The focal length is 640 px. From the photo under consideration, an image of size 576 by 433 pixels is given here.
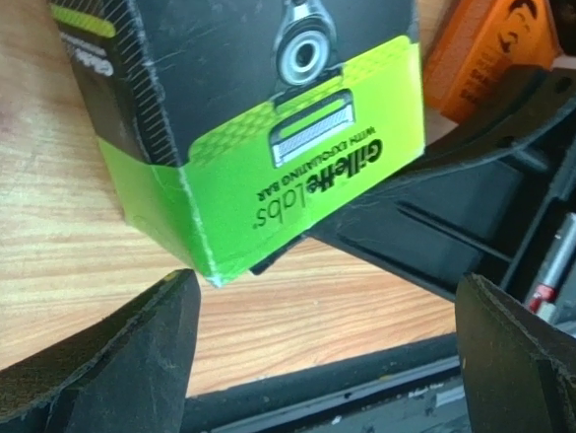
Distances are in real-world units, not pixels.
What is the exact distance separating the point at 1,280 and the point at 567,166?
20.0 centimetres

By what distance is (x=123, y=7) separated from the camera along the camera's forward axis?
0.147 metres

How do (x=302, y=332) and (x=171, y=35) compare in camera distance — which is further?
(x=302, y=332)

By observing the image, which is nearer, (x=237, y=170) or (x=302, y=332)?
(x=237, y=170)

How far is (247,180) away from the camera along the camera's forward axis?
189 millimetres

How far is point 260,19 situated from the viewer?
0.168 metres

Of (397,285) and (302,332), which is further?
(397,285)

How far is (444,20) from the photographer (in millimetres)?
300

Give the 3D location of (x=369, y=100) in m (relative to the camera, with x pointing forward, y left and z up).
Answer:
(0.209, -0.027, 0.038)

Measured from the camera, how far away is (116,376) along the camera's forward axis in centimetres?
9.2

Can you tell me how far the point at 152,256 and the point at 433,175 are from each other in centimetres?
10.8

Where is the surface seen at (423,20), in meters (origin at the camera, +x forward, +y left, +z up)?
(0.291, -0.063, 0.091)

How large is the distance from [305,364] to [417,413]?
14.0 centimetres

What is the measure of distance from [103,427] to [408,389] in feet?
1.157

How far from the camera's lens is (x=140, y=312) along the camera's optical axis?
0.373ft

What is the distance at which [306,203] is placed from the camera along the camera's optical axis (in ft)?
0.684

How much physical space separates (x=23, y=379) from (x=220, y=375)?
0.210 m

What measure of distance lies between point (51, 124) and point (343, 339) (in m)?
0.200

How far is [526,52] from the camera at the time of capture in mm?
290

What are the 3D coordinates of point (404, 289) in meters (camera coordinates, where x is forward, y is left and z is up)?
(0.366, -0.067, -0.042)

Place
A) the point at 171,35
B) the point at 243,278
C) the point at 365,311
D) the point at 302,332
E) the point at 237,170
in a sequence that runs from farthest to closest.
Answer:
1. the point at 365,311
2. the point at 302,332
3. the point at 243,278
4. the point at 237,170
5. the point at 171,35

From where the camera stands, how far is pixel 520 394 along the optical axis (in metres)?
0.096

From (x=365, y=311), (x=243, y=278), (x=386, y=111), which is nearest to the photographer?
(x=386, y=111)
